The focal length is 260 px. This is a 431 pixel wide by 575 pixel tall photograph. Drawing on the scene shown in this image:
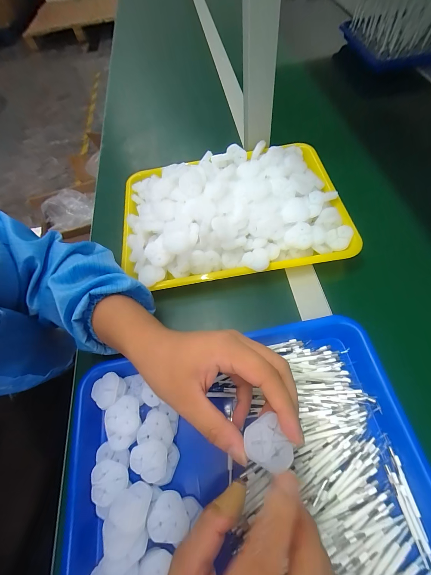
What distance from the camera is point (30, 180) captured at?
5.057 ft

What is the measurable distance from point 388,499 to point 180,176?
1.461 feet

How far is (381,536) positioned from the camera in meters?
0.220

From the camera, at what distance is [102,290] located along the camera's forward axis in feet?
0.910

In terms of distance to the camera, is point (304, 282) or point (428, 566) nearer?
point (428, 566)

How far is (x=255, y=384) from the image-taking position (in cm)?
19.3

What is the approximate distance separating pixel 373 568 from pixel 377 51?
92.8 centimetres

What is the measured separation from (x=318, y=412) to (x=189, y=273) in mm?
227

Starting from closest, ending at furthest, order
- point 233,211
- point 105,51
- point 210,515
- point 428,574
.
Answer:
point 210,515 → point 428,574 → point 233,211 → point 105,51

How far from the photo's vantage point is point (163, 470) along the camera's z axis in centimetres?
24.9

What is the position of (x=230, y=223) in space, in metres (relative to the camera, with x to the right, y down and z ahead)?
(0.021, -0.090, 0.359)

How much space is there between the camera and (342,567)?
0.208 metres

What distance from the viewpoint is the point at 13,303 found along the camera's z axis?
11.12 inches

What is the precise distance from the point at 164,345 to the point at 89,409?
0.152 metres

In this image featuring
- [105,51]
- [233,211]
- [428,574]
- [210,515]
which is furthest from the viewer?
[105,51]

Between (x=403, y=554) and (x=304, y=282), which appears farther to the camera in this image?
(x=304, y=282)

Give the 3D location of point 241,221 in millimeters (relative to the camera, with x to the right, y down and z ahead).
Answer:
(36, -93, 357)

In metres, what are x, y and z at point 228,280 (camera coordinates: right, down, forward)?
(0.018, -0.009, 0.350)

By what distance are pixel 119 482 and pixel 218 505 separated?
0.408 feet

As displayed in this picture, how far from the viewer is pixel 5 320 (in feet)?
0.860

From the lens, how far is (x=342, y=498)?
0.235 meters

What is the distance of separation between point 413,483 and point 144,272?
36.9 centimetres

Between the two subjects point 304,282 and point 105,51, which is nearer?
point 304,282
